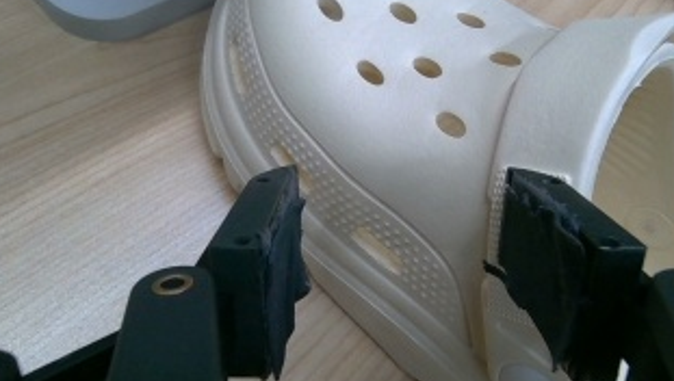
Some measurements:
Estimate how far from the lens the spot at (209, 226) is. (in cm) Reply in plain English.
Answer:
I'd estimate 17 centimetres.
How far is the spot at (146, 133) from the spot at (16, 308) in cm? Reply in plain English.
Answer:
They're about 7 centimetres apart.
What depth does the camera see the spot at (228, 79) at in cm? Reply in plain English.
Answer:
Close to 16 centimetres.
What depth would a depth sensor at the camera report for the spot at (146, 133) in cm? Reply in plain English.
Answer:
Its depth is about 17 centimetres.
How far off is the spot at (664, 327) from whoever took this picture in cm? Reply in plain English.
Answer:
About 6 centimetres.
